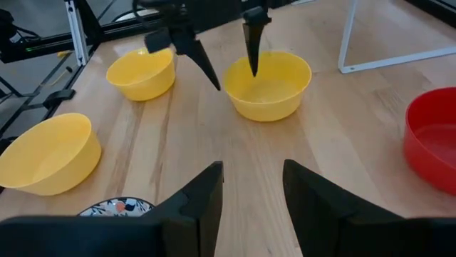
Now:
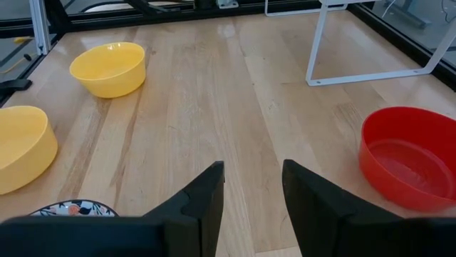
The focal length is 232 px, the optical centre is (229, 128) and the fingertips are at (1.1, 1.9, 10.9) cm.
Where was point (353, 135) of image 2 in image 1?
[395, 123]
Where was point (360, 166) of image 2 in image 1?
[405, 155]
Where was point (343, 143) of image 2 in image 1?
[384, 132]
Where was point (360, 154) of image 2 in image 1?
[404, 142]
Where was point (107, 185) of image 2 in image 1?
[148, 183]
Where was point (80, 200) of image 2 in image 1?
[125, 198]
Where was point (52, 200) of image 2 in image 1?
[100, 198]
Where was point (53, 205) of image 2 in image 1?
[101, 203]
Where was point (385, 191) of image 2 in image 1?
[435, 181]
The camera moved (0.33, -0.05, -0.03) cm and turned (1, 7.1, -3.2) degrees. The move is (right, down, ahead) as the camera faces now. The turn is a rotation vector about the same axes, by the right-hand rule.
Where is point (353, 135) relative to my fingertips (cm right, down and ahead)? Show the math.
In image 1: (395, 123)
Lens distortion: small
Corrected for the turn = (395, 123) rotated by (-1, -7.1, 3.2) degrees = (355, 135)
Disparity in x = 355 - 353 = 2 px, too small to triangulate
Depth by eye ~ 30.1 cm
Right of the camera = (x - centre x) * depth / focal length = (353 - 229) * 30.1 / 232 = 16.1 cm
Down from the camera = (y - centre y) * depth / focal length = (135 - 128) * 30.1 / 232 = 0.9 cm
Offset = (right, down, depth) - fingertips = (16.1, 0.9, 30.1) - (1.1, 1.9, 10.9) = (15.0, -1.0, 19.2) cm
Between the fingers? no
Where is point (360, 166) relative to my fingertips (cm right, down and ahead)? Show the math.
In image 1: (405, 155)
Lens distortion: small
Corrected for the turn = (405, 155) rotated by (-1, -7.1, 3.2) degrees = (362, 165)
Disparity in x = 362 - 360 = 2 px, too small to triangulate
Depth by eye ~ 26.4 cm
Right of the camera ~ 15.1 cm
Down from the camera ~ 4.3 cm
Offset = (right, down, depth) - fingertips = (15.1, 4.3, 26.4) - (1.1, 1.9, 10.9) = (14.0, 2.4, 15.5) cm
Between the fingers? no
